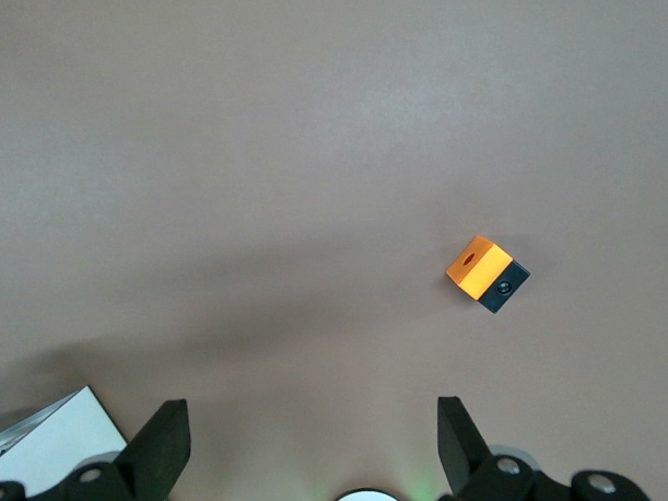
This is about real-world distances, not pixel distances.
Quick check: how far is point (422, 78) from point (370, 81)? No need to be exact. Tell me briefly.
Just about 7 cm.
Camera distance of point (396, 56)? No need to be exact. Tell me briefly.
Roughly 56 cm from the viewpoint.
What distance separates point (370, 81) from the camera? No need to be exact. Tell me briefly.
The camera is 57 cm from point (370, 81).
